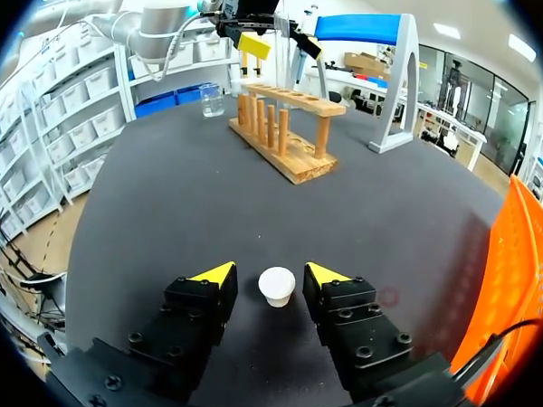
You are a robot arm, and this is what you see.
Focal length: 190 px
Which would the camera see as farther away: the white stopper @ (277, 286) or the spot at (204, 80)? Answer: The spot at (204, 80).
The spot at (405, 274) — depth? Answer: About 124 mm.
The spot at (315, 203) closer than 380 mm to the lens? Answer: Yes
How far from the camera would you say the spot at (241, 326) is? Answer: The depth is 107 mm.
How far does the camera sit from the spot at (164, 150)? Answer: It's about 309 mm away.
How far is the spot at (382, 157) from me, looking through this camera? Answer: About 268 mm.
How far is the spot at (199, 117) from where the picture was taken? Answer: About 454 mm.
Kindly provide the distance between the spot at (204, 80) and the white stopper @ (277, 286). Answer: Close to 2496 mm.
